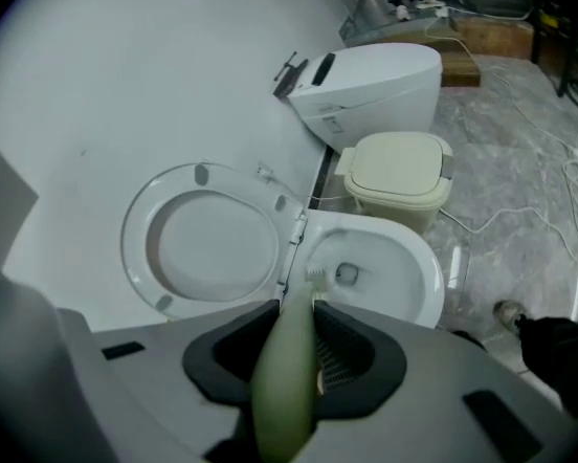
Give the pixel coordinates of a bowl.

399,267

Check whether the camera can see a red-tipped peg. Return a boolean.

False

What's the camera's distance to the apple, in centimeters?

There isn't an apple in this view.

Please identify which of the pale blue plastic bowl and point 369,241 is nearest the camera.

The camera can't see the pale blue plastic bowl from here.

